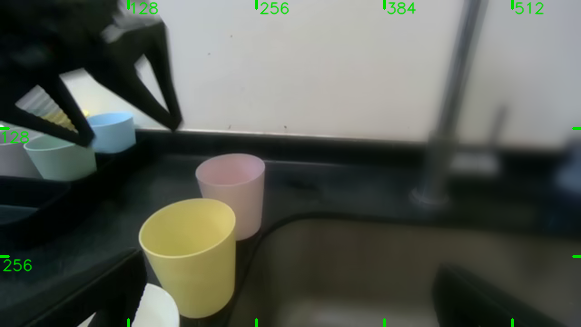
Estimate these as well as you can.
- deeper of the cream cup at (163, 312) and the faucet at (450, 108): the faucet
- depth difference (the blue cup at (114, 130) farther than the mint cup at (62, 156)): 8 cm
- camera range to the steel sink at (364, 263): 34 cm
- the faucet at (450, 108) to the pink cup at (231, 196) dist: 29 cm
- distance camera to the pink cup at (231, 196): 31 cm
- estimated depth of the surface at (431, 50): 43 cm
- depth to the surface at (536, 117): 45 cm
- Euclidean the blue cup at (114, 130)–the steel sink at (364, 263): 43 cm
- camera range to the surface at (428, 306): 29 cm
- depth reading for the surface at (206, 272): 23 cm
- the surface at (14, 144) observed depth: 40 cm
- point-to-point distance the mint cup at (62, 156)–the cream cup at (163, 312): 34 cm
